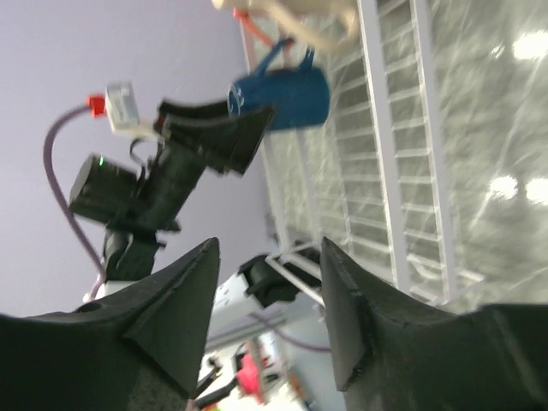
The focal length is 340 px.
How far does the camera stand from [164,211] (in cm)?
40.9

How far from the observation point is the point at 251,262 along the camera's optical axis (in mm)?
606

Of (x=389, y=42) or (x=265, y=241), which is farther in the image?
(x=265, y=241)

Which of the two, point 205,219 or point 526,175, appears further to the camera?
point 205,219

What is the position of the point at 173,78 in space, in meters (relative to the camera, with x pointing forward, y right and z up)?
(0.766, -0.246, 0.287)

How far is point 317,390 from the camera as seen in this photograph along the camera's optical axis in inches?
32.54

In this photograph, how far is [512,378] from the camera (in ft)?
0.10

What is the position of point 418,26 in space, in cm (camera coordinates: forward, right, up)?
(26.4, 10.9, 14.0)

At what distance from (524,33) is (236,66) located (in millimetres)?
671

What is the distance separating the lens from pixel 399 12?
0.34m

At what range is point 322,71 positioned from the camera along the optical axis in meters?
0.41

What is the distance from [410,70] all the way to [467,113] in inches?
3.30

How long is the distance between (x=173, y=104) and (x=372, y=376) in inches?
16.91

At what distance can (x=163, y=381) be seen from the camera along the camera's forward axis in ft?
0.27

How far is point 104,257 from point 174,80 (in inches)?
19.20

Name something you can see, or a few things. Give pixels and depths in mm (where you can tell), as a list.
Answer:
- blue mug (287, 96): 397 mm
- rack (403, 172)

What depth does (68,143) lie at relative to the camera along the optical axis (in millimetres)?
708

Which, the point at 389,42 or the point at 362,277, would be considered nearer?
the point at 362,277
